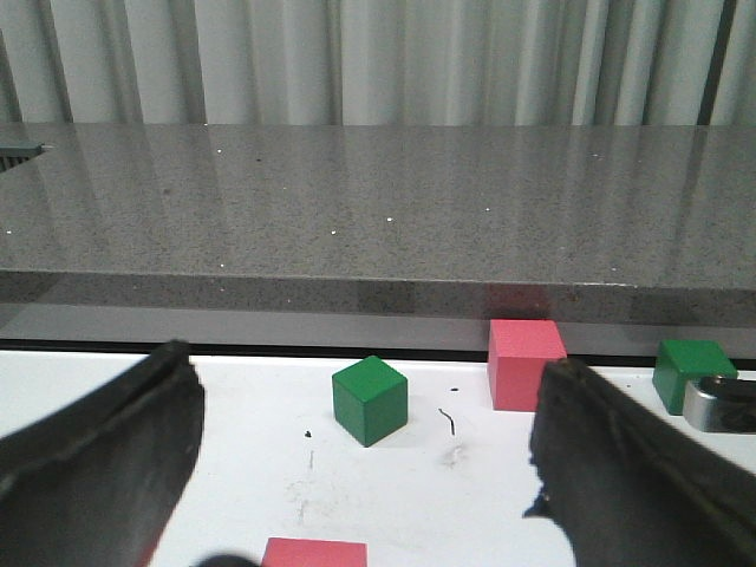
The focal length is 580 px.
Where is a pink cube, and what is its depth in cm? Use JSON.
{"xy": [521, 345], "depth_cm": 51.6}
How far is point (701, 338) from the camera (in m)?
0.563
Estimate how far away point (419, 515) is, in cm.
43.0
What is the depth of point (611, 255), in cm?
59.9
